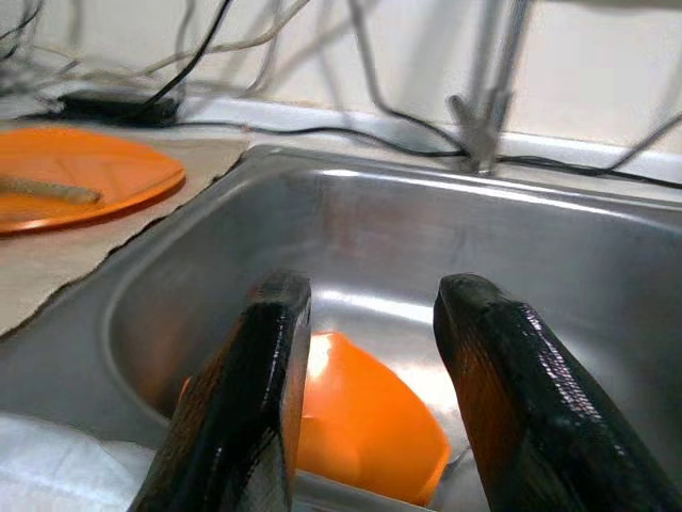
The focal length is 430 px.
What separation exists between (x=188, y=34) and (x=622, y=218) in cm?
54.6

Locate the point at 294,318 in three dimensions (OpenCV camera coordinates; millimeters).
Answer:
(-8, 12, 76)

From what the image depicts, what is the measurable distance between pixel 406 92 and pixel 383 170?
12.3 centimetres

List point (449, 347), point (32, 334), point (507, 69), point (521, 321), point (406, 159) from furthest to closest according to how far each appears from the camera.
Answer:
point (406, 159) > point (507, 69) > point (32, 334) > point (449, 347) > point (521, 321)

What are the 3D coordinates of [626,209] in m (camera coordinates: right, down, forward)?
(0.285, -0.041, 0.426)

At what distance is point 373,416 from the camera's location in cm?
36.9

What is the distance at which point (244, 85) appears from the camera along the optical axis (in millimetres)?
563

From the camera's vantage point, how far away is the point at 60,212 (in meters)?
0.32

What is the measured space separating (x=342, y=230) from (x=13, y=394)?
1.160ft

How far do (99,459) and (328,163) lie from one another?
1.218 ft

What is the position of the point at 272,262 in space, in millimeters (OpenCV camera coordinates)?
(-75, 13, 475)

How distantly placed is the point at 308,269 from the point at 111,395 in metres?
0.33

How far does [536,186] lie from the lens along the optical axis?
0.45 metres

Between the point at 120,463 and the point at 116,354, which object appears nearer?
the point at 120,463

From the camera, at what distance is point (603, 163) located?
499 millimetres

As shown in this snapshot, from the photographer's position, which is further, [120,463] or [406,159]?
[406,159]

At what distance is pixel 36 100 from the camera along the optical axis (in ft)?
1.91

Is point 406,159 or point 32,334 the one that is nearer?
point 32,334

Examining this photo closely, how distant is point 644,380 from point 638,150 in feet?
0.83

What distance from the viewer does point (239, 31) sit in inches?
20.87

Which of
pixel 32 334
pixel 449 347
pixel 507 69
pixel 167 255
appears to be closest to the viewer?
pixel 449 347

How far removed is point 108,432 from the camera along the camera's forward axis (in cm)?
16.8

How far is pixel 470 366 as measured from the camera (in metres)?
0.08
